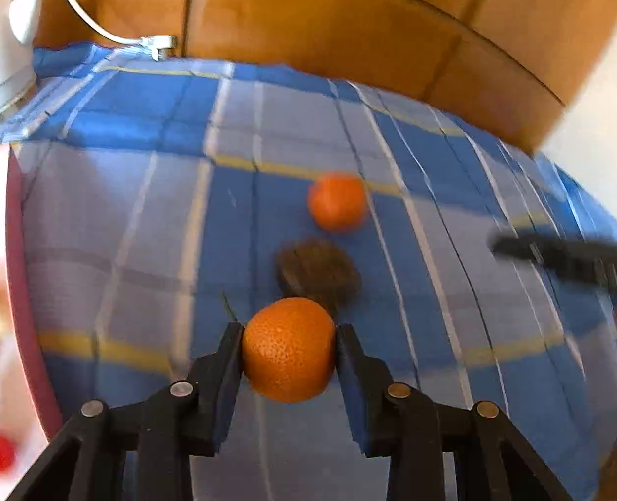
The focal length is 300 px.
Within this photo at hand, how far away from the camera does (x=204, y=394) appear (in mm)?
71

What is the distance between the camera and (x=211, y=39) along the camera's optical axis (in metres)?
0.32

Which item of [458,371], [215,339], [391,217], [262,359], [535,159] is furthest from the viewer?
[535,159]

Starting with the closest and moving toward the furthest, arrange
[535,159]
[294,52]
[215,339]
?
[215,339] < [294,52] < [535,159]

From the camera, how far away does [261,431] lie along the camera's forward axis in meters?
0.12

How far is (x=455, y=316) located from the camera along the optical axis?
7.85 inches

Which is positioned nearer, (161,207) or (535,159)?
(161,207)

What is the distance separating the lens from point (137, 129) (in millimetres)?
205

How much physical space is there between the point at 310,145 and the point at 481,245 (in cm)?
18.8

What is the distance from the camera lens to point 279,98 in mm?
296

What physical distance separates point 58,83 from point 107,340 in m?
0.33

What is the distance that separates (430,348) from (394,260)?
0.07 m

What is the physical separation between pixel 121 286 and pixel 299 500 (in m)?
0.14

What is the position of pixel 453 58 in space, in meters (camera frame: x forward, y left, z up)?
(0.377, -0.240, 0.307)

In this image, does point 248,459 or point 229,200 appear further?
point 229,200

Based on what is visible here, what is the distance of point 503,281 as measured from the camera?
0.24 m

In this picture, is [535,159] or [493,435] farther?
[535,159]

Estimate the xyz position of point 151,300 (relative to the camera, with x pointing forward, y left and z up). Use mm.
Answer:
(139, 80, -26)

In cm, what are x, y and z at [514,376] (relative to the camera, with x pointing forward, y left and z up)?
(18.1, -16.2, -9.6)

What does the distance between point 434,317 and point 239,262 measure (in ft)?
0.44

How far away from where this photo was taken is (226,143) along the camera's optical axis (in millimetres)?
229

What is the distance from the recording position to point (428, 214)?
0.849 ft

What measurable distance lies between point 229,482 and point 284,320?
80 millimetres
